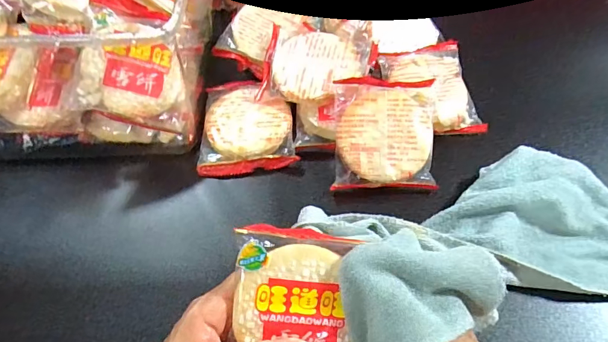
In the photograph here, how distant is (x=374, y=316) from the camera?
0.734ft

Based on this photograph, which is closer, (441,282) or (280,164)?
(441,282)

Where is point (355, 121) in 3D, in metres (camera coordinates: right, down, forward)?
(0.044, -0.042, 0.353)

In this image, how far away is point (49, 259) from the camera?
33.6 centimetres

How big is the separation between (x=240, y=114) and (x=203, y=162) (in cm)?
5.6

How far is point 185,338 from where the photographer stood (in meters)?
0.232

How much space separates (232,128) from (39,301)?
0.203 metres

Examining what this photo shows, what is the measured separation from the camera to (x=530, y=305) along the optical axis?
11.88 inches

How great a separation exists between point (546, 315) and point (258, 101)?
0.288 meters

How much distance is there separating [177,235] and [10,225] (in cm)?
13.9

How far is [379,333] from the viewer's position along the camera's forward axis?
0.731ft

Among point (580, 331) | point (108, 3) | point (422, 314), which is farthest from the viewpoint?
point (108, 3)

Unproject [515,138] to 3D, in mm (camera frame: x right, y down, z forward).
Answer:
(311, -47, 613)

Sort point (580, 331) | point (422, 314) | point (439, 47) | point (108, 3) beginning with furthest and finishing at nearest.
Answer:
point (439, 47) → point (108, 3) → point (580, 331) → point (422, 314)

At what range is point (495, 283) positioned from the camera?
0.818ft

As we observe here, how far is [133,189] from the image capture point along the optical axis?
14.56 inches

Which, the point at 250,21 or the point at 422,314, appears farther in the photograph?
the point at 250,21

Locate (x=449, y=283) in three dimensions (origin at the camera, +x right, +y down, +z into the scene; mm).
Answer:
(82, 64, 237)

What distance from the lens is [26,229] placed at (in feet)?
1.149

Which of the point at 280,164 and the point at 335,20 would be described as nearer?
the point at 280,164

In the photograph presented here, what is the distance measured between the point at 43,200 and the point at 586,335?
17.39 inches

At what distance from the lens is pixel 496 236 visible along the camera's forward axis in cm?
30.1

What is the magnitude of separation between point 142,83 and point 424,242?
9.96 inches
